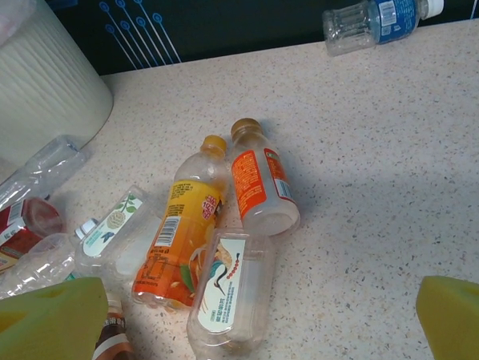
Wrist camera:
Prompt: Suppose a hand presses on the camera-view left side of the blue-labelled bottle @ (381,20) and shoves it sideways; will the blue-labelled bottle @ (381,20) go toward the gripper or away from the gripper?
Response: away from the gripper

Prompt: Sweeping the yellow-labelled orange bottle @ (168,277) closer to the blue-labelled bottle @ (381,20): fingers go on which side of the yellow-labelled orange bottle @ (168,277), right or left, in the camera view?
Response: left

Prompt: Suppose the blue-labelled bottle @ (381,20) and the yellow-labelled orange bottle @ (168,277) traded spots. Would the blue-labelled bottle @ (381,20) then be farther from the camera than the yellow-labelled orange bottle @ (168,277)?
Response: no

